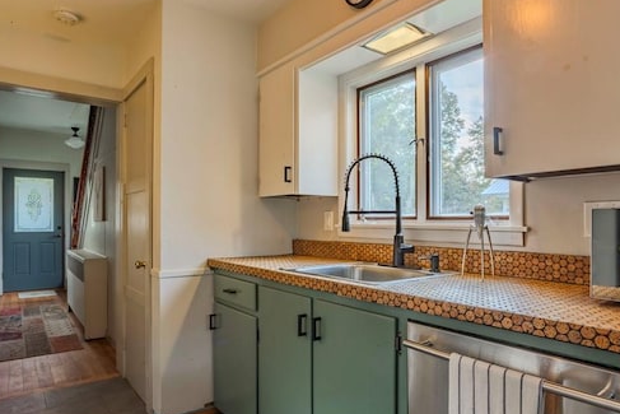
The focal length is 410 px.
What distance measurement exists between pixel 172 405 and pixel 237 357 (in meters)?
0.52

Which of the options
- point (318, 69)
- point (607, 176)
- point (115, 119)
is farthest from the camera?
point (115, 119)

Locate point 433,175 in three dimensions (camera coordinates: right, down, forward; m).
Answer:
(0.63, -0.16, 2.05)

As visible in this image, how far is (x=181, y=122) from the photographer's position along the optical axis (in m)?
2.43

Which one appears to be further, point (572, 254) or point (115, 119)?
point (115, 119)

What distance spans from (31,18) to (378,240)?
2.59 m

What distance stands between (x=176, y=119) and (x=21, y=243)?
19.4 feet

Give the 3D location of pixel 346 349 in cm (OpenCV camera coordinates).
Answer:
(14, 53, 150)

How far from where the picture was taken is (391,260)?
2126 mm

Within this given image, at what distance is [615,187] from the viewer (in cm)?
133

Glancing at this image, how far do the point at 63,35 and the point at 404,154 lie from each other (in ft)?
8.09

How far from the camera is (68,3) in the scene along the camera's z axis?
2.45 m

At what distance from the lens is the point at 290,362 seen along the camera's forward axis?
179 centimetres

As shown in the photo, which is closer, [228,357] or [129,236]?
[228,357]

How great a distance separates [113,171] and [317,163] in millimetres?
2101

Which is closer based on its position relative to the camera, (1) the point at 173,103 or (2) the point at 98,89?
(1) the point at 173,103

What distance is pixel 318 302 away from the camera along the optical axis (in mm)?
1634

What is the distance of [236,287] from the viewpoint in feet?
7.29

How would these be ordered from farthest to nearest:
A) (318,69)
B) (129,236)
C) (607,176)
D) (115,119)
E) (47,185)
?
1. (47,185)
2. (115,119)
3. (129,236)
4. (318,69)
5. (607,176)

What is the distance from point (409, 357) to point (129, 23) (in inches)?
106

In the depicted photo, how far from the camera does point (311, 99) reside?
2.44 metres

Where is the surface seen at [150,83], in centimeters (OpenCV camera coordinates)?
(-98, -76, 251)

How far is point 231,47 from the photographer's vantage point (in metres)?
2.65
